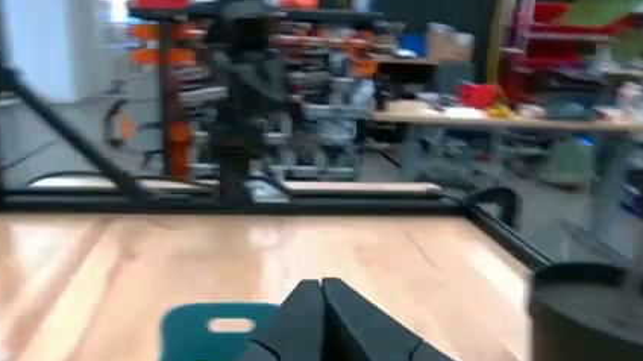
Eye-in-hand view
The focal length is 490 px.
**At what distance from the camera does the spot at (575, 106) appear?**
It's roughly 2.469 m from the lens.

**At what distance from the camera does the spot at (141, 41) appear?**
It's roughly 2.509 m from the lens.

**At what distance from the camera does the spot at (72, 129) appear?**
It's roughly 0.664 m from the lens.

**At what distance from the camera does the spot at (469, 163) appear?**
It's roughly 3.795 m from the lens.

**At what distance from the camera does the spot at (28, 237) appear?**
It's roughly 0.592 m from the lens.

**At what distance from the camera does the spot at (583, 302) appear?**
It's roughly 0.364 m from the lens.

